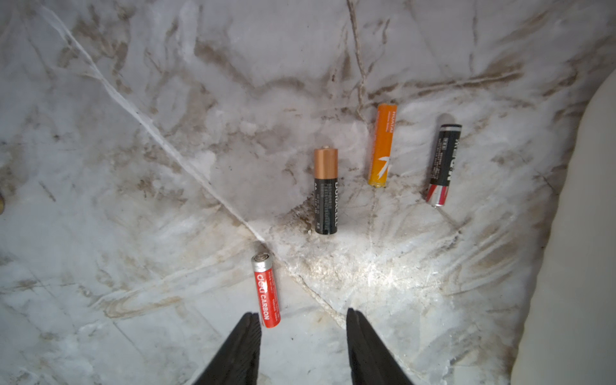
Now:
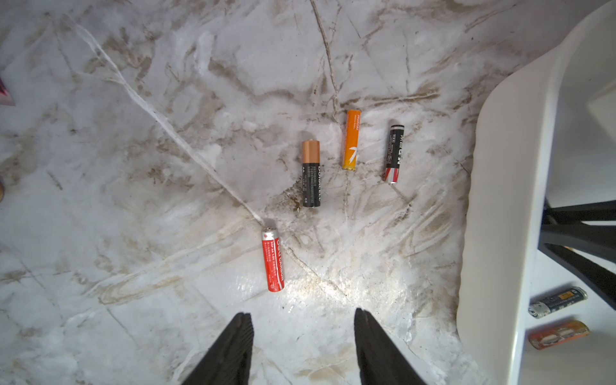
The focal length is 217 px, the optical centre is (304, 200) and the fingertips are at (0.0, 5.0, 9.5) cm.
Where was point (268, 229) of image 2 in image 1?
[261, 258]
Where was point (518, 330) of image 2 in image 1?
out of view
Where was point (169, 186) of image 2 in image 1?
[161, 200]
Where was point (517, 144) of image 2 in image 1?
out of view
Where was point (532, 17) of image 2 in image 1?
out of view
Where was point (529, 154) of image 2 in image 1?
out of view
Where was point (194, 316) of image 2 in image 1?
[197, 337]
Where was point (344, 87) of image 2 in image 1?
[375, 69]
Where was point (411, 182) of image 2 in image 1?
[465, 202]
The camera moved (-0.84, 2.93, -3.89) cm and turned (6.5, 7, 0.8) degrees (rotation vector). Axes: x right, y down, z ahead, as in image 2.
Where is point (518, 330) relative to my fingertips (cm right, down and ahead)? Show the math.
Same point in image 1: out of view, so can't triangulate
Estimated depth ≈ 12.5 cm
Right of the camera ≈ 12.4 cm
Down from the camera ≈ 7.0 cm
Offset = (right, down, depth) − fingertips = (12.4, 7.0, 12.5) − (0.0, 5.0, 9.5) = (12.4, 2.0, 3.0) cm
Between the fingers? no
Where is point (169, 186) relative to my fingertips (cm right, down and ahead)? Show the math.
Same point in image 1: (161, 200)
Lens distortion: small
Corrected for the turn = (161, 200) rotated by (-6.5, -7, -0.8) degrees = (118, 228)
Parallax in x = 118 − 169 = -51 px
Pixels from centre = 118 − 304 = -186 px
Depth = (focal length × move right − pixels from centre × move ahead) ÷ parallax = (217 × (-0.84) − (-186) × (-3.89)) ÷ (-51) = (-182.28 − 723.54) ÷ (-51) = -905.82 ÷ (-51) = 17.8 cm
Right of the camera = (x − centre x) × depth ÷ focal length = (169 − 304) × 17.8 ÷ 217 = -11.1 cm
Down from the camera = (y − centre y) × depth ÷ focal length = (186 − 200) × 17.8 ÷ 217 = -1.1 cm
Offset = (right, down, depth) − fingertips = (-11.1, -1.1, 17.8) − (0.0, 5.0, 9.5) = (-11.1, -6.1, 8.3) cm
Between the fingers? no
